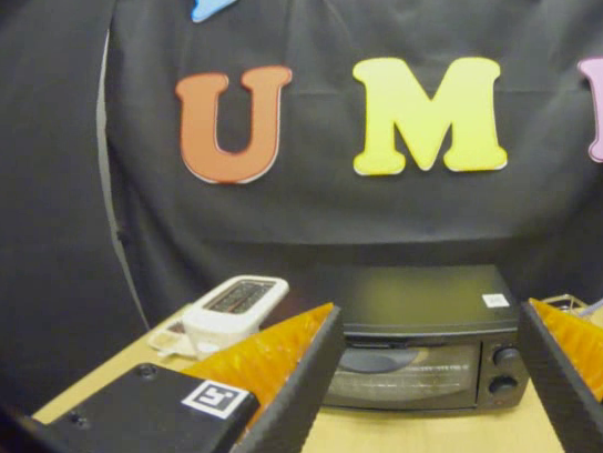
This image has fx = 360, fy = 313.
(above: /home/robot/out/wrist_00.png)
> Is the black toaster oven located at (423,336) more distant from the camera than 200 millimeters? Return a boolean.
True
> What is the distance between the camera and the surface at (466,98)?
687 millimeters
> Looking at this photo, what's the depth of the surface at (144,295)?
955 millimeters
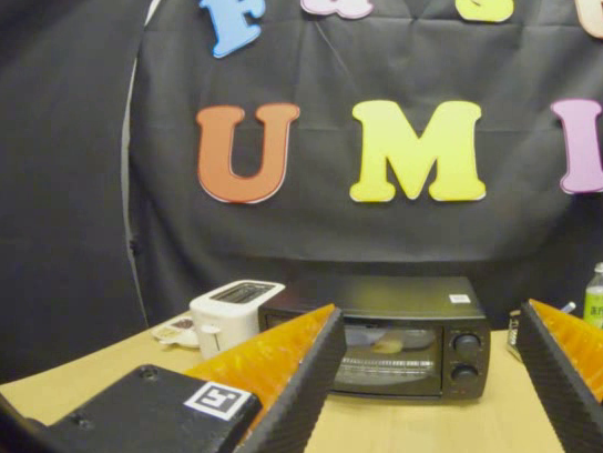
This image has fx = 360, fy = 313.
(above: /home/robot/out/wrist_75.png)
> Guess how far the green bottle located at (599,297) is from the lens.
474 millimeters
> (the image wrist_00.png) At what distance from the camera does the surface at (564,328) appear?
100 millimeters
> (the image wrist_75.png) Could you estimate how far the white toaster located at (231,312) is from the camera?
549 millimeters
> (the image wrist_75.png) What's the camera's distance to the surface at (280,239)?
906 millimeters
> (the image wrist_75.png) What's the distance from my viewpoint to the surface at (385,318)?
442 millimeters
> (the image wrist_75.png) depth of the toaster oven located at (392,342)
446 millimeters
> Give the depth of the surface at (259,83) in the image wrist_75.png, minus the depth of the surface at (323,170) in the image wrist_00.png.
182 millimeters
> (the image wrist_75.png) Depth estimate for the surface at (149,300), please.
1033 millimeters
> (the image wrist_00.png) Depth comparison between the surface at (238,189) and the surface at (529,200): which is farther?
The surface at (238,189)
